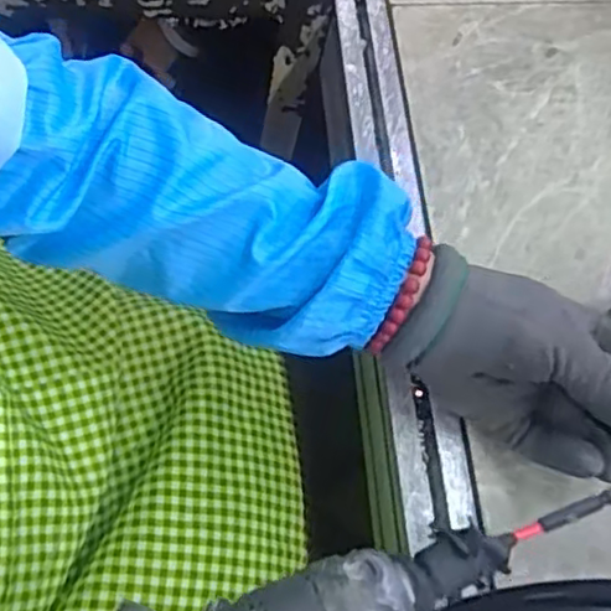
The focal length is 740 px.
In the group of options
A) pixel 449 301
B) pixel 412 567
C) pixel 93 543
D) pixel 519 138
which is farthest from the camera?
pixel 519 138

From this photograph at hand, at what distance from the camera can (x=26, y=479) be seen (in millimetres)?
424

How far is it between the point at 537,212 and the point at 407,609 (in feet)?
0.917

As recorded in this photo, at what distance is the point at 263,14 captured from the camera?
56.8 centimetres

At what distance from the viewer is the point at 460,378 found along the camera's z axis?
0.405 meters

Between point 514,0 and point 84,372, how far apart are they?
0.428 m

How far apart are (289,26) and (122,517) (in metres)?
0.389

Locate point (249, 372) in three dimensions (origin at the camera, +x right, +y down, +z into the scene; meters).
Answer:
(-0.043, 0.049, 0.562)

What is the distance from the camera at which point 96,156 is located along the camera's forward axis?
1.134 ft

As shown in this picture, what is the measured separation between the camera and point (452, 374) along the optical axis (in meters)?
0.403

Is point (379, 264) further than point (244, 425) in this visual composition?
No

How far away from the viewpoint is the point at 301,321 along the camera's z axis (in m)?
0.376

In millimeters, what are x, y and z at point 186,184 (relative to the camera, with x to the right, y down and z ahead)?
(-59, -61, 360)

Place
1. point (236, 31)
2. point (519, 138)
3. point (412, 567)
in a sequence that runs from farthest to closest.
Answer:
point (236, 31), point (519, 138), point (412, 567)

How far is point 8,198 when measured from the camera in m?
0.336

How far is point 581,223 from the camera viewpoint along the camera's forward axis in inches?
20.09

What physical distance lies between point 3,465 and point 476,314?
271 mm

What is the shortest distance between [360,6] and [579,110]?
0.585 ft

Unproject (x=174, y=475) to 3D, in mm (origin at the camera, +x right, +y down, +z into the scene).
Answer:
(-86, 108, 484)

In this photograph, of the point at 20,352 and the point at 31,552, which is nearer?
the point at 31,552

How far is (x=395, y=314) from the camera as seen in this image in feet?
1.277

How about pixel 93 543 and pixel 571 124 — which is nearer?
pixel 93 543

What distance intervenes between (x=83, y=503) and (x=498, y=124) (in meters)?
0.376
